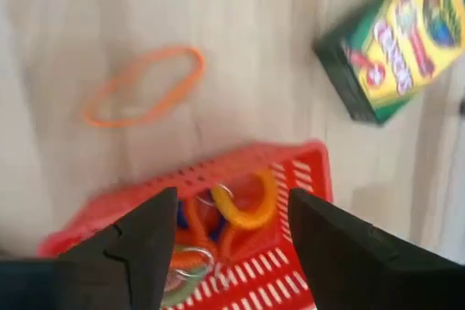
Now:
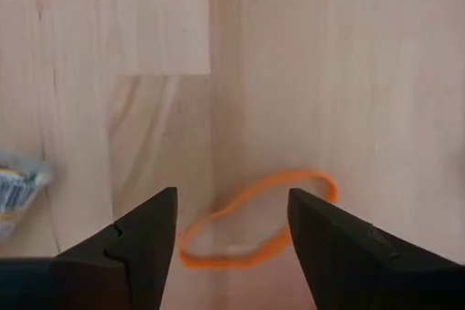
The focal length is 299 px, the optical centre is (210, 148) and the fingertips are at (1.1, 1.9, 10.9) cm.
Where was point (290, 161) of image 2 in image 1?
[168, 38]
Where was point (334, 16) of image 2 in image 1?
out of view
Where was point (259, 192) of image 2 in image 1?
[146, 64]
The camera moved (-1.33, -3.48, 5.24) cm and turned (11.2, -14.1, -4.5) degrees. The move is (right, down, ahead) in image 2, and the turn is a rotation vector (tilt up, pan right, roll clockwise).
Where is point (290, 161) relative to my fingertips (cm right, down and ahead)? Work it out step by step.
Same point in image 1: (168, 38)
Lens distortion: small
Corrected for the turn = (168, 38) rotated by (-11.2, 14.1, 4.5) degrees = (248, 101)
Shift in y = 101 - 161 = -60 px
Pixels from centre = 101 - 148 = -47 px
Depth = (focal length * move down - pixels from centre * move ahead) / shift = (299 * (-3.48) - (-47) * 5.24) / (-60) = (-1040.52 - (-246.28)) / (-60) = -794.24 / (-60) = 13.2 cm
Right of the camera = (x - centre x) * depth / focal length = (290 - 210) * 13.2 / 299 = 3.5 cm
Down from the camera = (y - centre y) * depth / focal length = (161 - 148) * 13.2 / 299 = 0.6 cm
Offset = (right, down, depth) - fingertips = (3.5, 0.6, 13.2) - (1.1, 1.9, 10.9) = (2.4, -1.3, 2.3) cm
Would closing now pinch that exact spot? no
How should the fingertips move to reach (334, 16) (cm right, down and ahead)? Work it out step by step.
Same point in image 1: out of view, so can't triangulate
Estimated depth: about 13.2 cm
Right of the camera = (x - centre x) * depth / focal length = (334 - 210) * 13.2 / 299 = 5.5 cm
Down from the camera = (y - centre y) * depth / focal length = (16 - 148) * 13.2 / 299 = -5.8 cm
Offset = (right, down, depth) - fingertips = (5.5, -5.8, 13.2) - (1.1, 1.9, 10.9) = (4.4, -7.7, 2.3) cm
Would closing now pinch that exact spot? no
